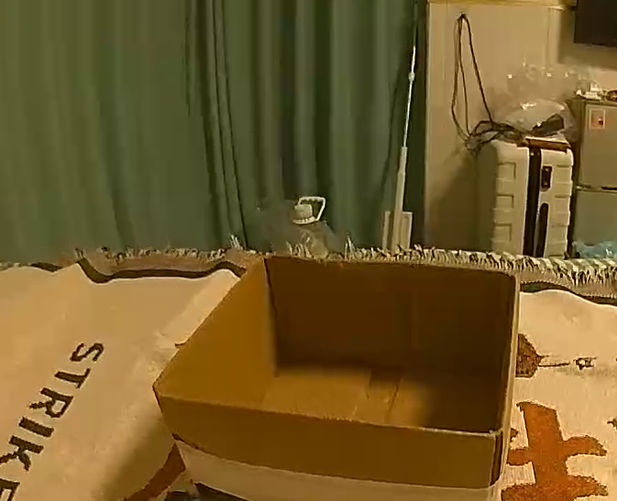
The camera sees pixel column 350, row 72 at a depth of 221.8 cm.
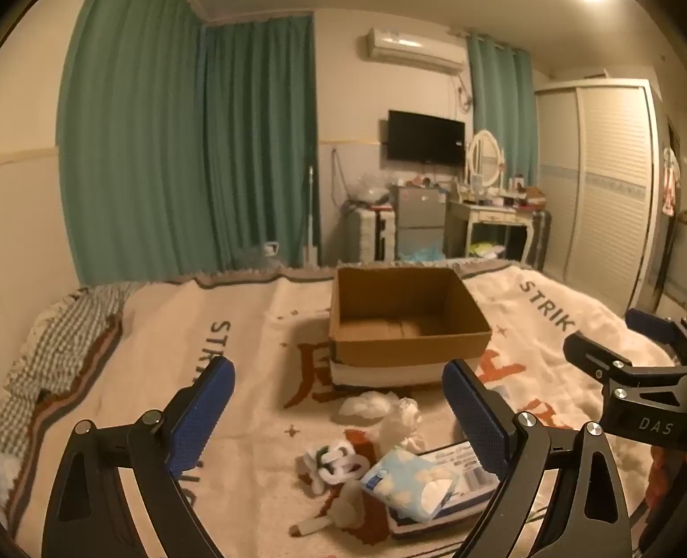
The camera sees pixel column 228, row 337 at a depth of 47.6 cm.
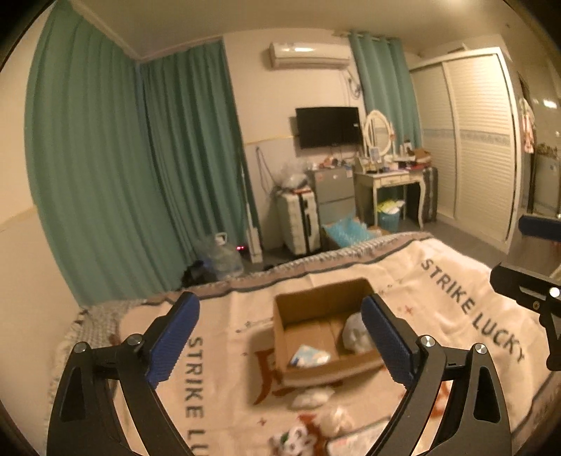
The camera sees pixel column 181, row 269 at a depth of 202.2 cm.
